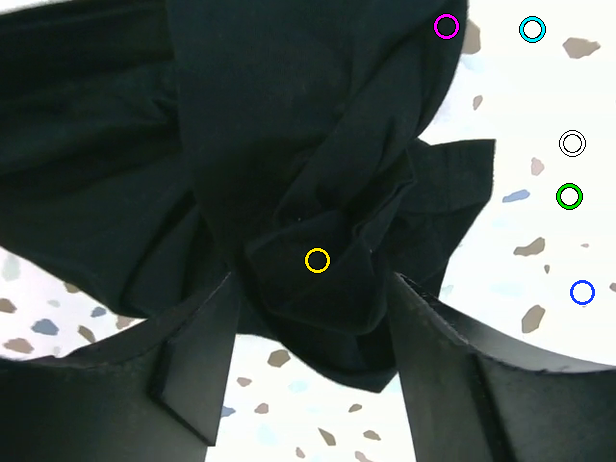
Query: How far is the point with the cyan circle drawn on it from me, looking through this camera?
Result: 202 millimeters
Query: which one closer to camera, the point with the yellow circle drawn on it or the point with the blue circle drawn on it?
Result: the point with the yellow circle drawn on it
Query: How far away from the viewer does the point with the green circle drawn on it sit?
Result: 221 millimeters
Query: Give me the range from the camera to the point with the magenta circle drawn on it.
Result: 146 millimeters
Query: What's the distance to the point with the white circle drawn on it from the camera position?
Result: 214 millimeters
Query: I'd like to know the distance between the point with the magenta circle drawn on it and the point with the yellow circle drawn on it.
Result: 104 millimeters
